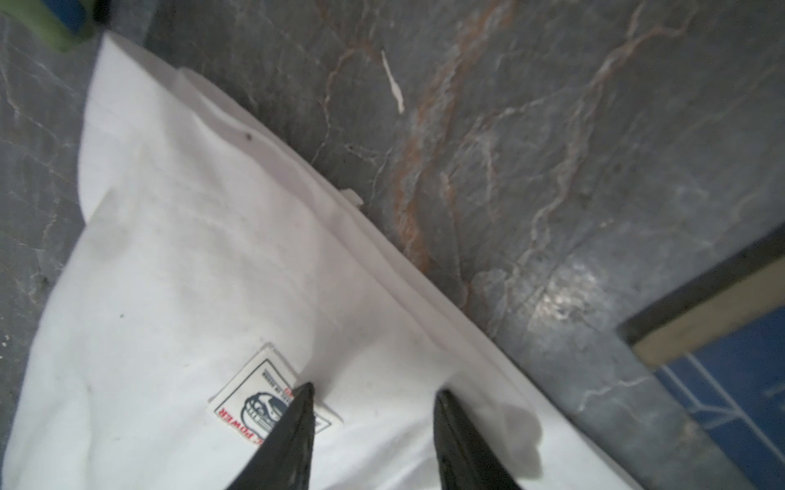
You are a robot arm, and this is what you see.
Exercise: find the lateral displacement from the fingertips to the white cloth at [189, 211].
left 2.4 inches

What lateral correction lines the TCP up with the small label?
left 1.9 inches

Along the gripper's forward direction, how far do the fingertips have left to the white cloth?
0.7 inches

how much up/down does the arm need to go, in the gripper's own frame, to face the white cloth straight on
up 2.3 inches

